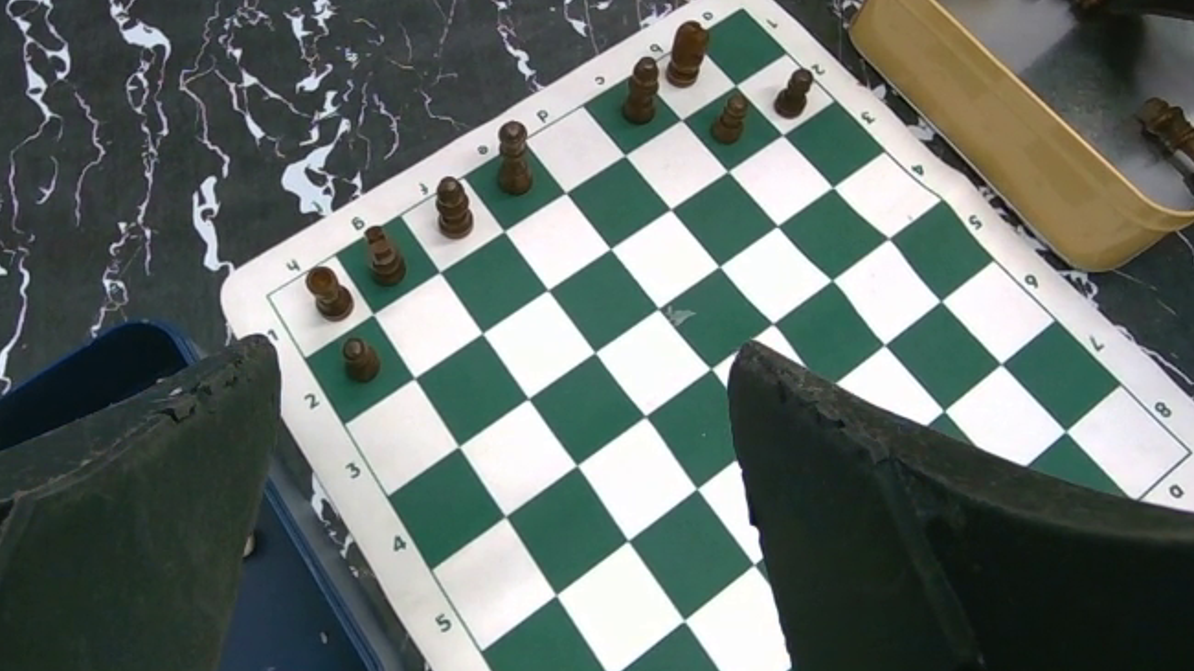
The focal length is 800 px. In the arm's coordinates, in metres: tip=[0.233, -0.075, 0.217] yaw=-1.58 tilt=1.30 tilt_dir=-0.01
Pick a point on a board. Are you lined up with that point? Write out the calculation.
Board: pixel (526, 469)
Where the gripper would land if lowered straight down: (511, 499)
Error right in the image ≈ 0.007 m
Error up in the image ≈ 0.013 m
Image right, in the arm's axes = (cos(yaw), sin(yaw)) = (cos(-1.58), sin(-1.58)) = (-0.009, -1.000)
Image up, in the arm's axes = (-sin(yaw), cos(yaw)) = (1.000, -0.009)
Move = error right × image right + error up × image up = 0.007 × (-0.009, -1.000) + 0.013 × (1.000, -0.009) = (0.013, -0.007) m
Target = tip + move = (0.233, -0.075) + (0.013, -0.007) = (0.246, -0.082) m
Length of the move = √(0.013² + (-0.007)²) = 0.015 m
Lined up (within 0.02 m)? 0.015 < 0.02, so yes
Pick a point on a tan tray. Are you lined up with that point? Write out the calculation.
Tan tray: pixel (959, 28)
Where the gripper would land if lowered straight down: (511, 499)
Error right in the image ≈ 0.206 m
Error up in the image ≈ 0.200 m
Image right, in the arm's axes = (cos(yaw), sin(yaw)) = (cos(-1.58), sin(-1.58)) = (-0.009, -1.000)
Image up, in the arm's axes = (-sin(yaw), cos(yaw)) = (1.000, -0.009)
Move = error right × image right + error up × image up = 0.206 × (-0.009, -1.000) + 0.200 × (1.000, -0.009) = (0.198, -0.208) m
Target = tip + move = (0.233, -0.075) + (0.198, -0.208) = (0.431, -0.283) m
Length of the move = √(0.198² + (-0.208)²) = 0.287 m
Lined up (within 0.02 m)? 0.287 ≥ 0.02, so no
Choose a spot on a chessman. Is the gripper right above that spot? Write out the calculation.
Chessman: pixel (1169, 129)
Where the gripper would land if lowered straight down: (511, 499)
Error right in the image ≈ 0.324 m
Error up in the image ≈ 0.172 m
Image right, in the arm's axes = (cos(yaw), sin(yaw)) = (cos(-1.58), sin(-1.58)) = (-0.009, -1.000)
Image up, in the arm's axes = (-sin(yaw), cos(yaw)) = (1.000, -0.009)
Move = error right × image right + error up × image up = 0.324 × (-0.009, -1.000) + 0.172 × (1.000, -0.009) = (0.169, -0.326) m
Target = tip + move = (0.233, -0.075) + (0.169, -0.326) = (0.402, -0.401) m
Length of the move = √(0.169² + (-0.326)²) = 0.367 m
Lined up (within 0.02 m)? 0.367 ≥ 0.02, so no
